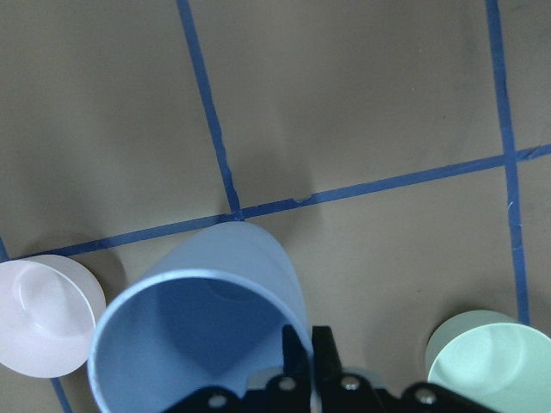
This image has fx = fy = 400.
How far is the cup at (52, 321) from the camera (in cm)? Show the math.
Actual size ≈ 11.7 cm
Opposite edges: (52, 255), (52, 377)
Size in pixels = 377 - 255 = 122 px
Distance = focal length * actual size / size in pixels = 400 * 11.7 / 122 = 38.4 cm
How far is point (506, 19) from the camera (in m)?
0.316
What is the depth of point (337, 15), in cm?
32.2
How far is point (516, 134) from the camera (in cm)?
33.7
